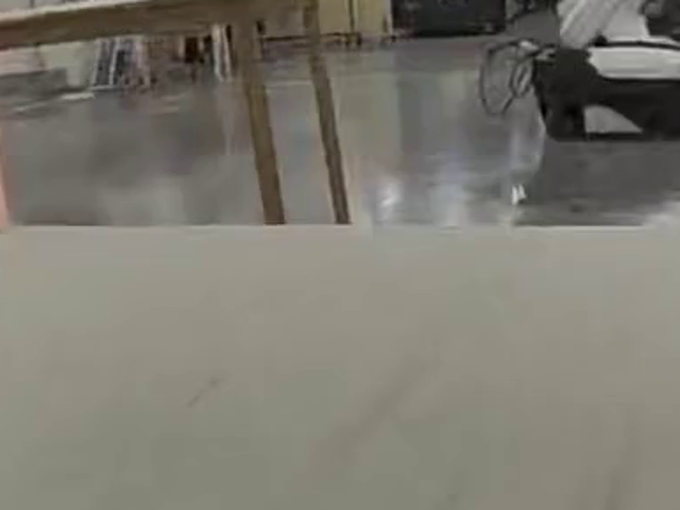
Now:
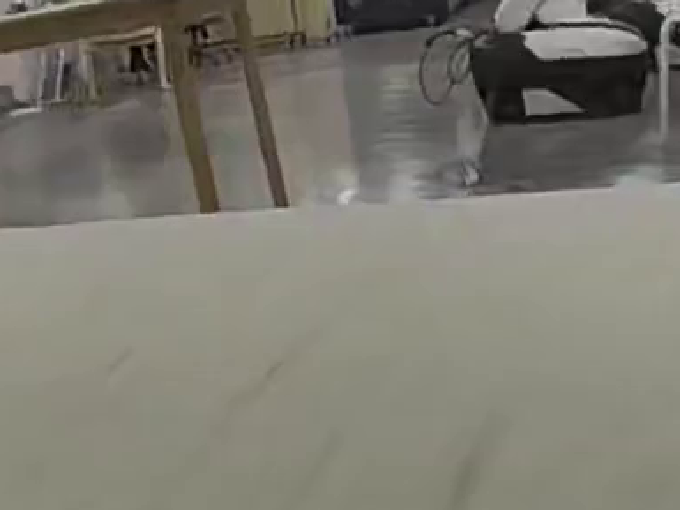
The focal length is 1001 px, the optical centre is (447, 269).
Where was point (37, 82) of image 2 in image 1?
[91, 67]
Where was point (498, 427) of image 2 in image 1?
[620, 485]
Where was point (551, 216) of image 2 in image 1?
[639, 256]
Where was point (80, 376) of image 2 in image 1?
[166, 396]
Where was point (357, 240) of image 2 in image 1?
[435, 268]
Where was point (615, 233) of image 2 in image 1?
out of view
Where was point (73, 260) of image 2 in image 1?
[147, 265]
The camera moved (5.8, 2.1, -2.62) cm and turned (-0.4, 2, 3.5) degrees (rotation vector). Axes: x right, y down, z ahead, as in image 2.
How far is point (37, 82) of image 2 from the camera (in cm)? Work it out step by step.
Same point in image 1: (91, 67)
Lens distortion: too large to triangulate
Depth by eye ≈ 685.1 cm
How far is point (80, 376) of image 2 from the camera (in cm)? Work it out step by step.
Same point in image 1: (166, 396)
Lens distortion: too large to triangulate
Depth by eye ≈ 76.5 cm
